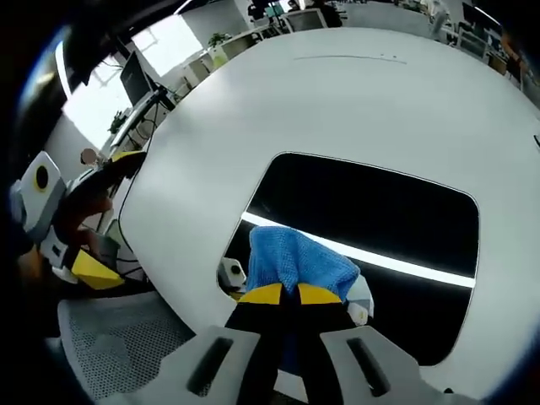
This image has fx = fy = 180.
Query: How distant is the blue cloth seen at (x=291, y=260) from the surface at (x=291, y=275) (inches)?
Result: 0.4 inches
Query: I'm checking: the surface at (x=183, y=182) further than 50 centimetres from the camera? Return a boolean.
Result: False
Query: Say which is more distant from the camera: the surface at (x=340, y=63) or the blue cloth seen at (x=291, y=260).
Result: The surface at (x=340, y=63)
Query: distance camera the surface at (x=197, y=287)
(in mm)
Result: 162 millimetres
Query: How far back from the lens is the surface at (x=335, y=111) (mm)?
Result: 210 millimetres
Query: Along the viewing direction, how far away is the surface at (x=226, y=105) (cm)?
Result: 33.3 centimetres
